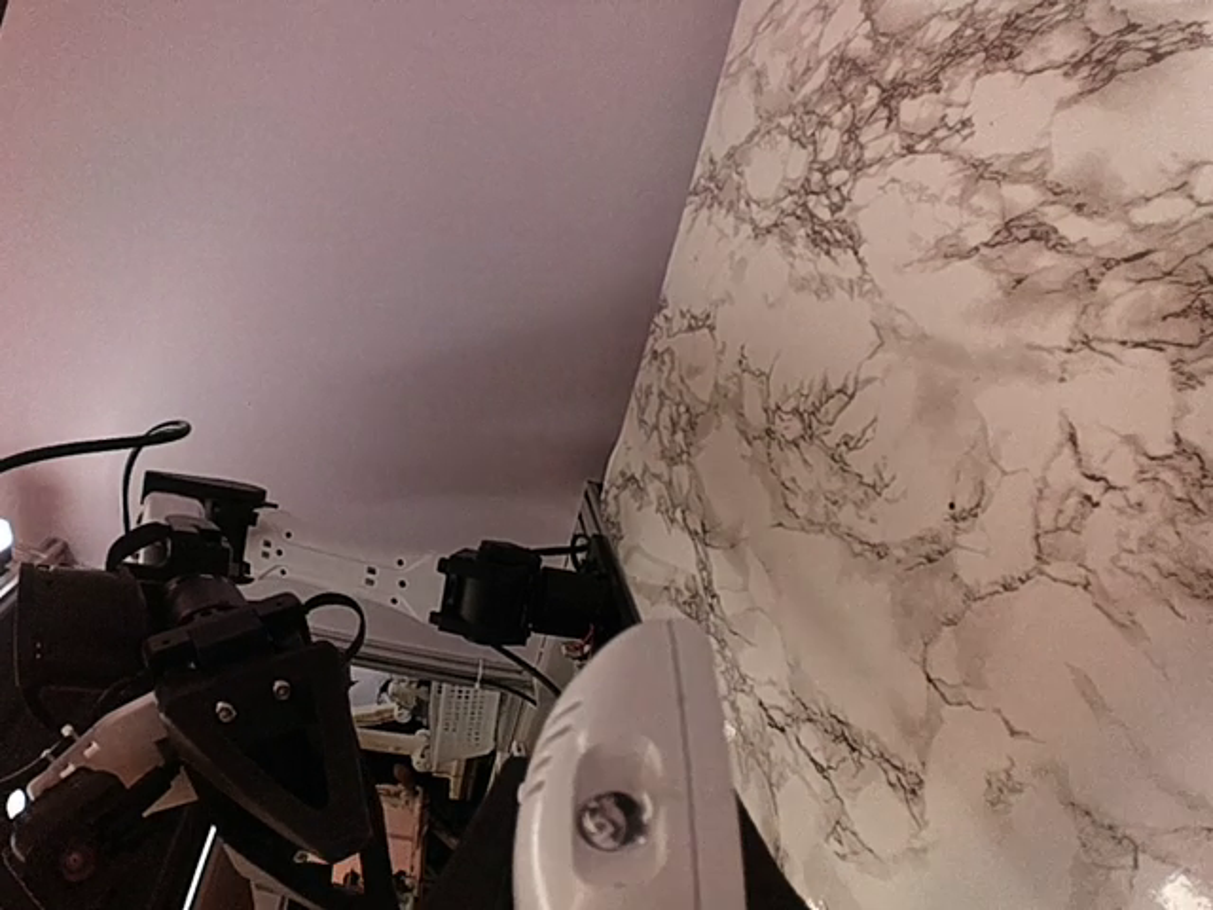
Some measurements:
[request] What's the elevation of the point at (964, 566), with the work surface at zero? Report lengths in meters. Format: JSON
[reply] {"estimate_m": 0.000}
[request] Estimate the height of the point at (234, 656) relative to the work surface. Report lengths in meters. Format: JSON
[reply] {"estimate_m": 0.234}
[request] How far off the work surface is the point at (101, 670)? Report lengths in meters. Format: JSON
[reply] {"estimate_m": 0.301}
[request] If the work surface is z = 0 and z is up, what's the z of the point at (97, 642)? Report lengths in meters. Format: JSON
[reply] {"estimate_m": 0.306}
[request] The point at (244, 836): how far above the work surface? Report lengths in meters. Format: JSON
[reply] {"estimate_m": 0.224}
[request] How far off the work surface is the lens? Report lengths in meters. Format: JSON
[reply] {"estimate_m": 0.173}
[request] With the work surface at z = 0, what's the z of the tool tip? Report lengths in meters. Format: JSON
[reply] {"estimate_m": 0.140}
